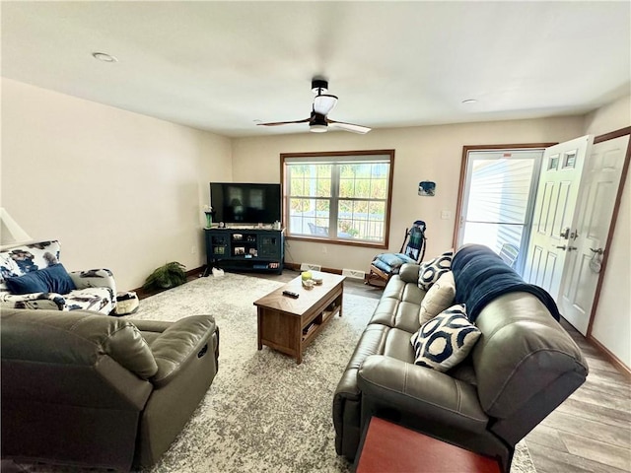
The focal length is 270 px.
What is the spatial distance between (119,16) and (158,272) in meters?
3.12

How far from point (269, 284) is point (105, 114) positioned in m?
2.94

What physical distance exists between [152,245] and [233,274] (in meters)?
1.26

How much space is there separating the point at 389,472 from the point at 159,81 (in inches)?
122

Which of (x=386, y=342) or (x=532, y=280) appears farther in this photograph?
(x=532, y=280)

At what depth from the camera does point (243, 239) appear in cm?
470

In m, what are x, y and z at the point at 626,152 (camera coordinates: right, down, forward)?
(2.74, -0.74, 2.41)

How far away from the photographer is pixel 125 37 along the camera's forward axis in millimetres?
1716

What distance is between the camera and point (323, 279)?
296cm

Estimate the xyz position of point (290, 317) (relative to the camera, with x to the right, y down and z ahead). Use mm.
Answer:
(-205, 663, 2232)

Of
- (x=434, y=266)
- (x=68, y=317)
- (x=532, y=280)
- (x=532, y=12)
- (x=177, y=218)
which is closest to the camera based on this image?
(x=68, y=317)

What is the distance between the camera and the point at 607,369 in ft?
7.55

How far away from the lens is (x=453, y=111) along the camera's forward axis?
3.20 m

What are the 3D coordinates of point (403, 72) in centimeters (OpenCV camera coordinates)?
(69, -128, 214)

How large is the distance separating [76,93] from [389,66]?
310 centimetres

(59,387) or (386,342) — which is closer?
(59,387)

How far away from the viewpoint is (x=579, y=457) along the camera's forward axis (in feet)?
5.06

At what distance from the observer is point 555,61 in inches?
74.5

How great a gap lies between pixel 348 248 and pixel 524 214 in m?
2.50

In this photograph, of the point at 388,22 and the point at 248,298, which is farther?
the point at 248,298

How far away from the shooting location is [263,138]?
496cm

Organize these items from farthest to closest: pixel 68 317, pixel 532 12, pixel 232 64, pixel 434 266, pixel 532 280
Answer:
pixel 532 280 > pixel 434 266 > pixel 232 64 > pixel 532 12 > pixel 68 317

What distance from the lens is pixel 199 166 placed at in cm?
460
